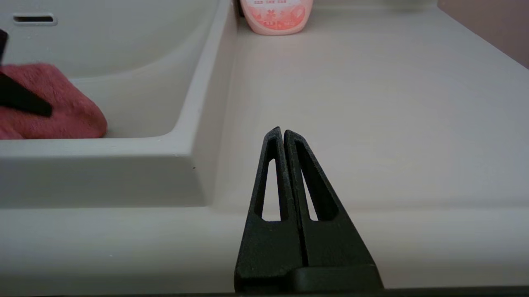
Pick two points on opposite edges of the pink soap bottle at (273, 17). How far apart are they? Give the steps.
Physical size: about 9.1 cm
Edge pixels: (245, 17), (308, 17)
Apparent size = 308 - 245 = 63 px
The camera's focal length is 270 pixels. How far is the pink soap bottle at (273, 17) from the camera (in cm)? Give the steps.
Depth = focal length * physical size / apparent size = 270 * 9.1 / 63 = 39.0 cm
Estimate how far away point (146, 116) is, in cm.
33.7
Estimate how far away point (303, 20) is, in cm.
39.2
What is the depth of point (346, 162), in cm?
23.3
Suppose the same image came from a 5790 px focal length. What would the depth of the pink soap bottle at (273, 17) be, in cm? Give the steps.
Depth = focal length * physical size / apparent size = 5790 * 9.1 / 63 = 836.3 cm
